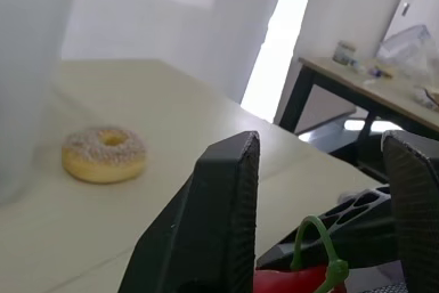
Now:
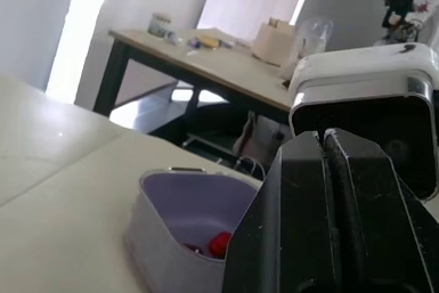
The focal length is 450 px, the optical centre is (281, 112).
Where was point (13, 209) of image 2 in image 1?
hidden
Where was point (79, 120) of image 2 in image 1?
[276, 136]
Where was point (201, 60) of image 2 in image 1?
[381, 89]
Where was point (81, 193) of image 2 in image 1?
[279, 202]
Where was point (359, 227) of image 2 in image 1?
on the gripper
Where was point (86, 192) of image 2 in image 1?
[283, 201]
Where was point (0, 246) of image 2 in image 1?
hidden
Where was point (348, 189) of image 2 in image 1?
on the gripper
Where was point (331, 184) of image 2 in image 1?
on the gripper
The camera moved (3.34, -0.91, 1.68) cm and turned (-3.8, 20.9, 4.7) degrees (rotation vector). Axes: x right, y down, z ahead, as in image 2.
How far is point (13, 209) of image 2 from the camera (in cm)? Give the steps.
In image 1: hidden, so can't triangulate
Depth by eye ≈ 42.9 cm
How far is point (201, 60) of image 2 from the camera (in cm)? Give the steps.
In image 1: (381, 89)
Lens distortion: small
With the camera's turn undone = (381, 89) rotated by (3.8, -20.9, -4.7) degrees = (212, 58)
Shift in x = 212 − 201 = 11 px
Pixels from centre = 212 − 281 = -69 px
Depth = (focal length × move right − pixels from centre × move ahead) ÷ shift = (450 × 3.34 − (-69) × 1.68) ÷ 11 = (1503 − (-115.92)) ÷ 11 = 1618.92 ÷ 11 = 147.2 cm
